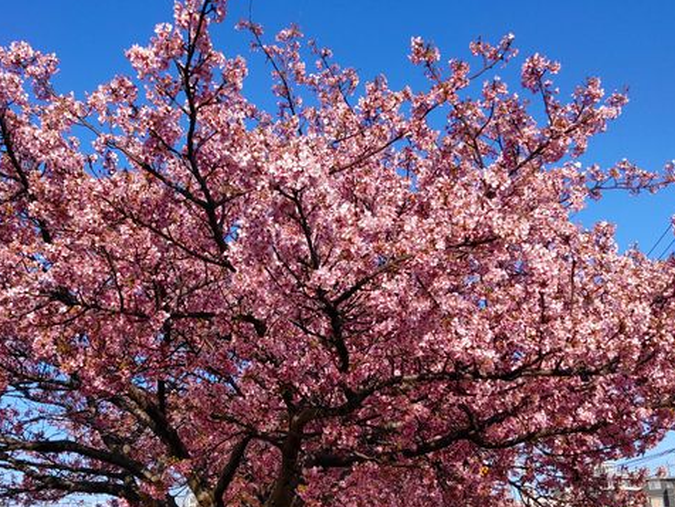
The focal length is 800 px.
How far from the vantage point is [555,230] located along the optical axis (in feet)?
22.4

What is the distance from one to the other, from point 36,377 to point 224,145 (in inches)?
123

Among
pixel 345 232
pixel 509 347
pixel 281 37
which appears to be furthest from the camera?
pixel 281 37

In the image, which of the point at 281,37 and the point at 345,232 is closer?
the point at 345,232

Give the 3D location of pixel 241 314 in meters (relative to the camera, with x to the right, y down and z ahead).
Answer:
(-0.75, 0.48, 6.27)

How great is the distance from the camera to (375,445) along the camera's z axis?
6.86 m

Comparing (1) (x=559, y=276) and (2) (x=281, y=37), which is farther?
(2) (x=281, y=37)

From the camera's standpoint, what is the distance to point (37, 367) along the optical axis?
826cm

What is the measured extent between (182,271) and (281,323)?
4.05ft

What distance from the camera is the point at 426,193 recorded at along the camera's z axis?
6.37m

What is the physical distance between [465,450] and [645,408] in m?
1.49

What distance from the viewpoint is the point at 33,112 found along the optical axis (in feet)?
23.3

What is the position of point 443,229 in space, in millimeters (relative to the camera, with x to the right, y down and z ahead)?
(685, -155, 5300)

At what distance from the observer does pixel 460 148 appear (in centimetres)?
863

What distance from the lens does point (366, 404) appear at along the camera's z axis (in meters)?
6.59

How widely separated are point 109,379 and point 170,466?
1458 millimetres

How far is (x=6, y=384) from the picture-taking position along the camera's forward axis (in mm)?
7297

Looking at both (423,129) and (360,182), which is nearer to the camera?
(360,182)

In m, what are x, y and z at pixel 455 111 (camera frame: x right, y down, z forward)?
(1.21, -1.46, 8.45)

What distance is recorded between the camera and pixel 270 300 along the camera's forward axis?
17.9 ft

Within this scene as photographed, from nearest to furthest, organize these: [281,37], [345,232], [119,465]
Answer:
[345,232] → [119,465] → [281,37]

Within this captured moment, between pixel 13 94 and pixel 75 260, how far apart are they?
208cm

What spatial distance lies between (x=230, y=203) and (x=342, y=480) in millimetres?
3910
